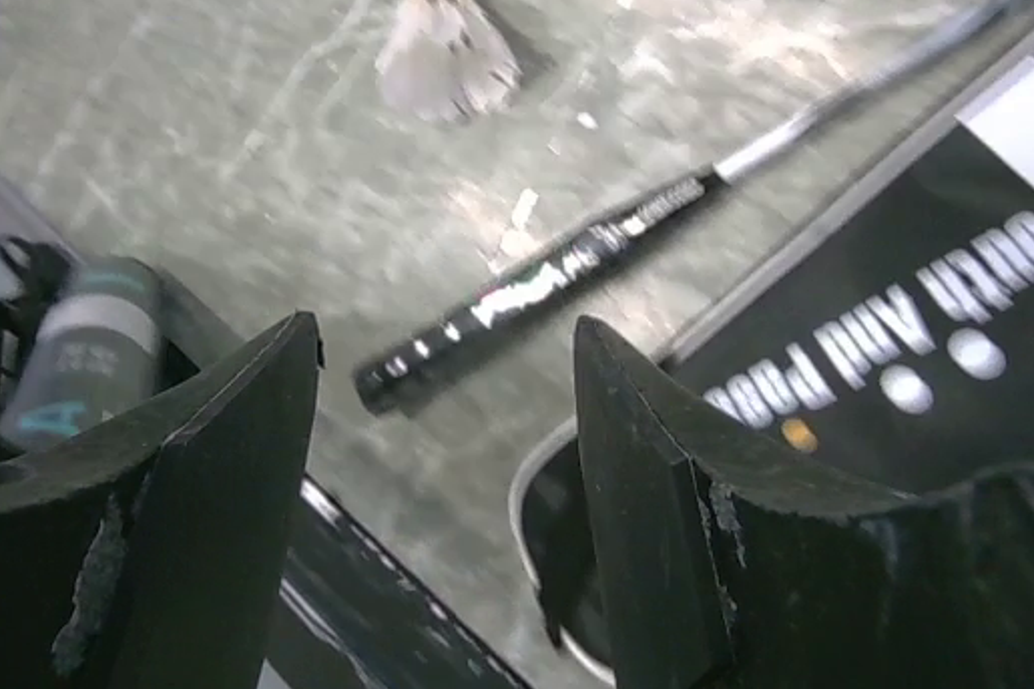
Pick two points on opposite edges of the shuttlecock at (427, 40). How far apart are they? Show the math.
Real span ≈ 5.7 cm
Edge pixels: (378, 66), (483, 12)
Span in the image = √((483 − 378)² + (66 − 12)²) = 118 px
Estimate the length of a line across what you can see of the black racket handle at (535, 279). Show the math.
Real span ≈ 2.5 cm
Edge pixels: (524, 262), (553, 308)
Span in the image = √((553 − 524)² + (308 − 262)²) = 54 px
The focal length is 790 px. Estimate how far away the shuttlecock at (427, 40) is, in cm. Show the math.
Distance from the camera = focal length × real span ÷ span in the image = 790 × 5.7 ÷ 118 = 38.2 cm
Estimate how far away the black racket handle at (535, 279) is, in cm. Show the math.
Distance from the camera = focal length × real span ÷ span in the image = 790 × 2.5 ÷ 54 = 36.6 cm
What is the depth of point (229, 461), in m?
0.097
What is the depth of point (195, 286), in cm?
50.8
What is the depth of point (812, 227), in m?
0.289
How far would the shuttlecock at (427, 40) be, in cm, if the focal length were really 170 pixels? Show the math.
Distance from the camera = focal length × real span ÷ span in the image = 170 × 5.7 ÷ 118 = 8.2 cm
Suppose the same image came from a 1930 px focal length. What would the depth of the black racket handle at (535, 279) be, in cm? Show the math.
Distance from the camera = focal length × real span ÷ span in the image = 1930 × 2.5 ÷ 54 = 89.4 cm
